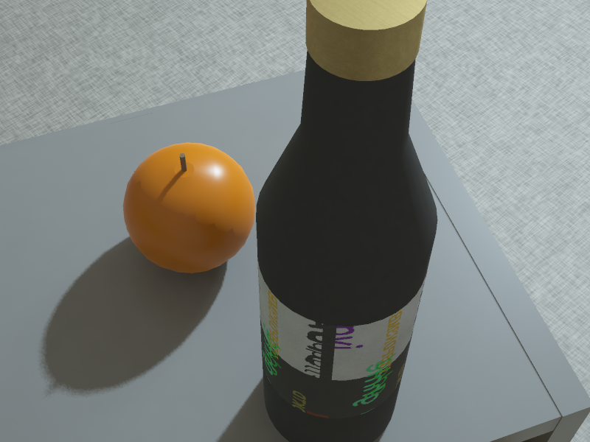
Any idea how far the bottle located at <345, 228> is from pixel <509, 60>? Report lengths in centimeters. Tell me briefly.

About 101.5 centimetres, straight-line.

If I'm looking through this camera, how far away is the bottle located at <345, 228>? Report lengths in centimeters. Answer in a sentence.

I'd estimate 26.6 centimetres.

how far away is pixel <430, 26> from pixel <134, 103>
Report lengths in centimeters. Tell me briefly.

Roughly 42.6 centimetres.

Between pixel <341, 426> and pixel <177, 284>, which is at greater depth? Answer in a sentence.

I think pixel <177, 284>.

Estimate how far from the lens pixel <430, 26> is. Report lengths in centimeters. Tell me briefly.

125.7 centimetres.

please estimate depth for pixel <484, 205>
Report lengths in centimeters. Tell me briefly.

107.3 centimetres or so.

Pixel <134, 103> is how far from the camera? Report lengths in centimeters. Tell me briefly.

116.5 centimetres or so.

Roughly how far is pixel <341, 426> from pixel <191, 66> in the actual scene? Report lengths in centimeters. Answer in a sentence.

The distance is about 90.4 centimetres.

